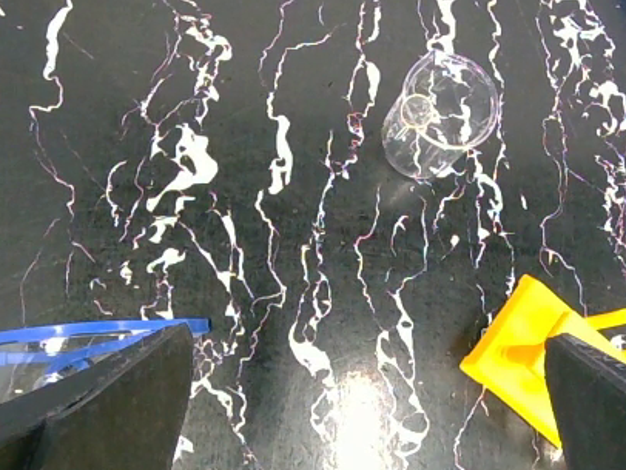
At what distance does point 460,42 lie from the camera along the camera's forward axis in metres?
0.426

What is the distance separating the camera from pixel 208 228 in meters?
0.376

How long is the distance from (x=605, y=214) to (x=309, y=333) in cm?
22.9

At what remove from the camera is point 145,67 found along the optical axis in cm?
39.2

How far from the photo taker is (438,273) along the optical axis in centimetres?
38.8

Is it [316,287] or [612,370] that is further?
[316,287]

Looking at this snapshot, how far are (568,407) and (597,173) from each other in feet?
1.115

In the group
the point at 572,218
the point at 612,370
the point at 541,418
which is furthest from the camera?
the point at 572,218

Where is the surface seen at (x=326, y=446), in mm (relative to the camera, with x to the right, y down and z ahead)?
(8, 127, 357)

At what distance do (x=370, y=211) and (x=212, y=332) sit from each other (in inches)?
4.91

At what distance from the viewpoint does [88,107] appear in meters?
0.381

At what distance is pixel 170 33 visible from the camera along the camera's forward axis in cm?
39.9

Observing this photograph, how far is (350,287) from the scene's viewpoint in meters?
0.379

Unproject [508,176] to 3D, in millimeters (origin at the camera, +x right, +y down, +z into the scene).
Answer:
(136, -41, 409)

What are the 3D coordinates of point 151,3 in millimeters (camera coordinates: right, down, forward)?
(-101, -146, 401)

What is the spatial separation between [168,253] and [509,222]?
223mm

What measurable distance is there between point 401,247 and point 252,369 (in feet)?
0.399

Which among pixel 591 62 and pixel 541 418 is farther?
pixel 591 62

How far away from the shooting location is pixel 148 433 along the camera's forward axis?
0.120m

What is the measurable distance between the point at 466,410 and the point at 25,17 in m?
0.364

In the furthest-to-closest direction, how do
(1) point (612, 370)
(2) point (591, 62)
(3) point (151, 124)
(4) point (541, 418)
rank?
1. (2) point (591, 62)
2. (3) point (151, 124)
3. (4) point (541, 418)
4. (1) point (612, 370)

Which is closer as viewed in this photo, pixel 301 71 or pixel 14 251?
pixel 14 251

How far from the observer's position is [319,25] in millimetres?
414
